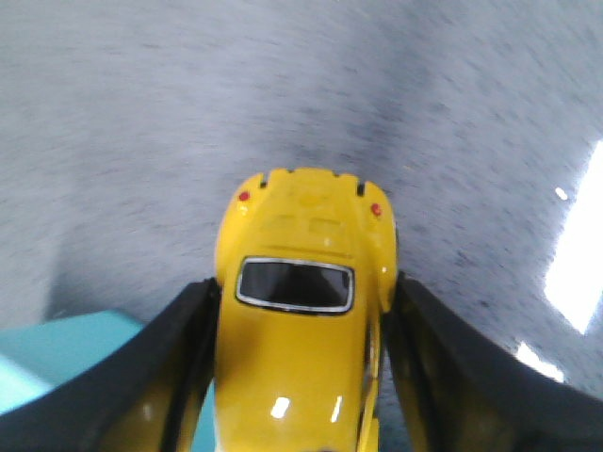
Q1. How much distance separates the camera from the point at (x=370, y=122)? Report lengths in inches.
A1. ~9.8 in

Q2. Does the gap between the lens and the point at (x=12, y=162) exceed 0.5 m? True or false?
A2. false

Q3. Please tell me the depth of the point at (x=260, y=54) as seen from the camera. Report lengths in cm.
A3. ~26.9 cm

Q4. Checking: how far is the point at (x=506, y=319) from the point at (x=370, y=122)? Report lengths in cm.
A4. ~12.1 cm

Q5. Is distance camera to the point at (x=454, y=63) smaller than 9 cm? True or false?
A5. false

